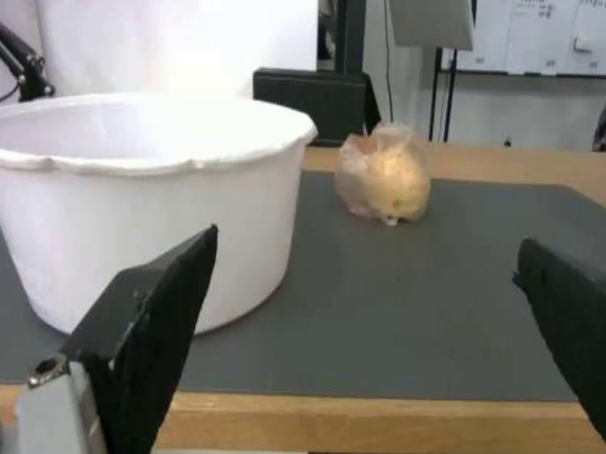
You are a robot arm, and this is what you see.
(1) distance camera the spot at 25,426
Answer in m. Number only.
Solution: 0.067
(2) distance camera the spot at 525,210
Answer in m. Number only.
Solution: 0.452
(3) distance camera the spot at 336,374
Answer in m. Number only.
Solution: 0.227
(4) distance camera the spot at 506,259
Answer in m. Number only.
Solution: 0.343
